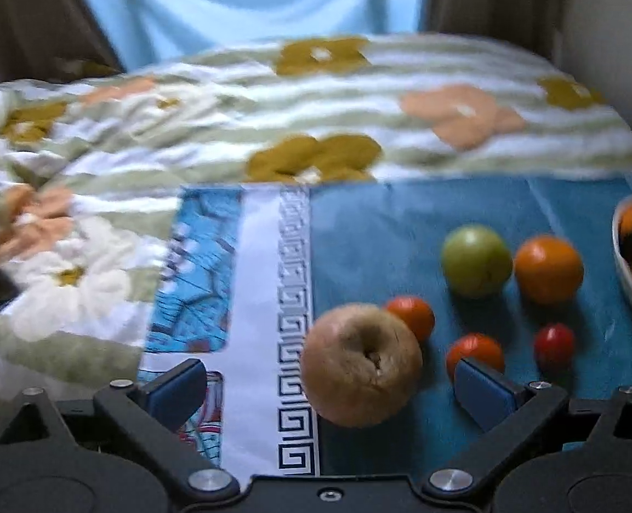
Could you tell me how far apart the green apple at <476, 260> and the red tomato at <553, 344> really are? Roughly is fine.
81 millimeters.
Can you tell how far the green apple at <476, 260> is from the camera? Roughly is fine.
273 millimeters.
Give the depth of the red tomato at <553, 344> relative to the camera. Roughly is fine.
242 millimeters.
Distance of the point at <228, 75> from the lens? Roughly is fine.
1040 millimeters.
